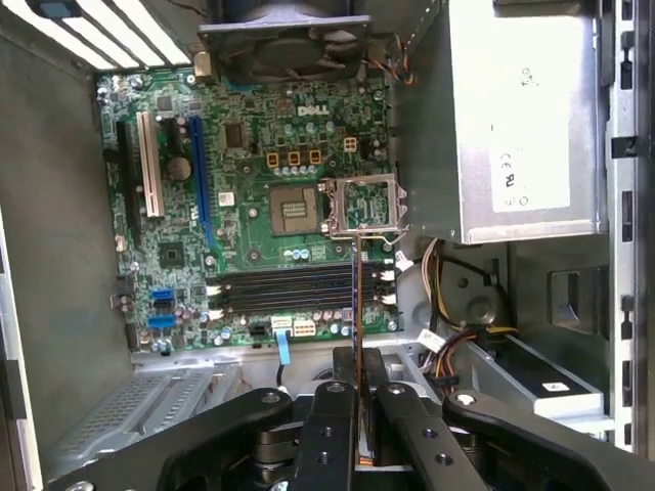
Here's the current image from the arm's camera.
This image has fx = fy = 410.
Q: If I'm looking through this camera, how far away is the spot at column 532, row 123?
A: roughly 8.4 inches
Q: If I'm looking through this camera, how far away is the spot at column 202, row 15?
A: roughly 9.6 inches
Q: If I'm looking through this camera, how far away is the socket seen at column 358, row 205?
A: roughly 14.1 inches
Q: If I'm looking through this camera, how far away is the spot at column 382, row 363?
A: roughly 5.9 inches
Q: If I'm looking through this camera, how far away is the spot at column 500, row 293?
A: roughly 14.9 inches
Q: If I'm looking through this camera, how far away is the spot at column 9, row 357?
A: roughly 8.1 inches
